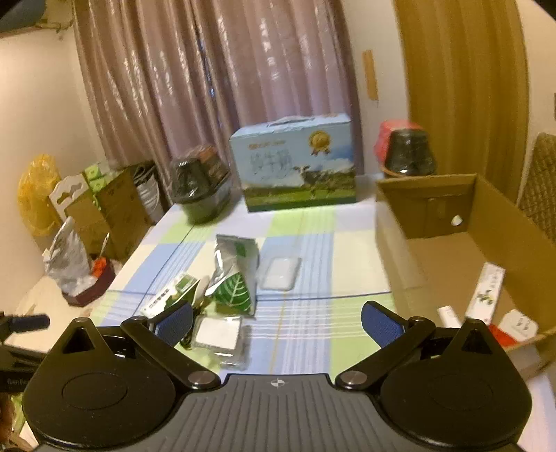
<question>What's the z-distance of the desk at x=347, y=264 from the camera?
A. 80.4 centimeters
B. 44.6 centimeters</question>
<answer>B. 44.6 centimeters</answer>
<question>What's the z-distance of the open cardboard box at x=451, y=243 from the camera?
A. 41.9 centimeters
B. 25.7 centimeters
C. 15.8 centimeters</question>
<answer>A. 41.9 centimeters</answer>
<question>What's the z-distance of the spot at x=136, y=85 from the camera?
A. 182.7 centimeters
B. 129.1 centimeters
C. 64.4 centimeters
D. 91.2 centimeters</question>
<answer>B. 129.1 centimeters</answer>
<question>What's the z-distance of the spot at x=424, y=332 from the camera?
A. 4.2 centimeters
B. 7.4 centimeters</question>
<answer>B. 7.4 centimeters</answer>
<question>What's the z-distance of the spot at x=258, y=79 from the camera?
A. 131.2 centimeters
B. 414.4 centimeters
C. 233.2 centimeters
D. 736.5 centimeters</question>
<answer>A. 131.2 centimeters</answer>
